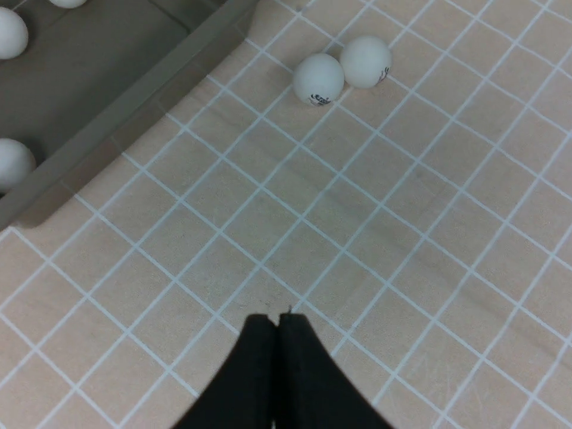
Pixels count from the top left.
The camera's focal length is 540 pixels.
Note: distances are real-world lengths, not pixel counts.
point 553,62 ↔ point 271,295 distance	30.2 centimetres
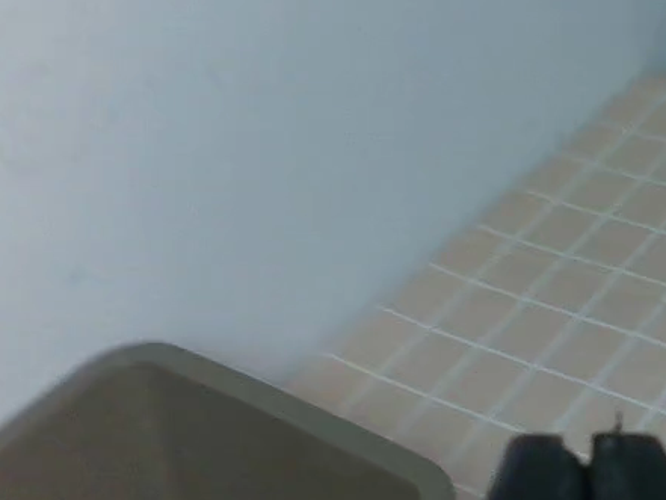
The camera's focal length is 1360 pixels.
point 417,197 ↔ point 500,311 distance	8.8 centimetres
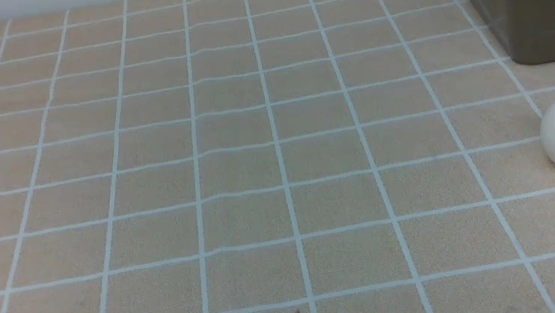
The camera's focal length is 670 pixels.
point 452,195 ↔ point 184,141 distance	15.1 centimetres
